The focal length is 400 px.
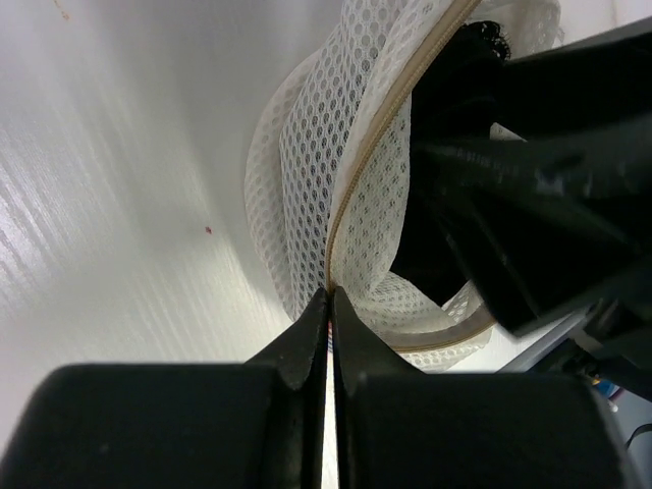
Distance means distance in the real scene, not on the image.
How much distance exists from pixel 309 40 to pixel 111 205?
0.367ft

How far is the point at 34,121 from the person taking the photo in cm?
13.8

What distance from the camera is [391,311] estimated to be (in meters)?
0.160

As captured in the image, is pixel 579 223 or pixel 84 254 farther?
pixel 84 254

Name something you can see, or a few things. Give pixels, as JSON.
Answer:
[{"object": "round cream mesh laundry bag", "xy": [306, 173]}]

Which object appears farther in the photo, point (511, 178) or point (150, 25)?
point (150, 25)

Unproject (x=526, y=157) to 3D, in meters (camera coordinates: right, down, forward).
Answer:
(0.049, -0.022, 0.099)

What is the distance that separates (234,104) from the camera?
0.171 metres

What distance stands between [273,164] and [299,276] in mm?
52

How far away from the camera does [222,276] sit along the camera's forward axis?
0.189 metres

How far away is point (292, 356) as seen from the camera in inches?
3.33

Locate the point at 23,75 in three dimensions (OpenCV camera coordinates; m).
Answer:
(-0.105, -0.058, 0.134)

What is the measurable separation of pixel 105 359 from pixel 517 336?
0.164 metres

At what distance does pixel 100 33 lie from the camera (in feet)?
0.464

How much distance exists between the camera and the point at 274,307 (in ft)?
0.680

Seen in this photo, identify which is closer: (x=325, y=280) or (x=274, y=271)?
(x=325, y=280)

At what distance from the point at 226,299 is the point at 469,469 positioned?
6.88 inches

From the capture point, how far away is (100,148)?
0.494 feet
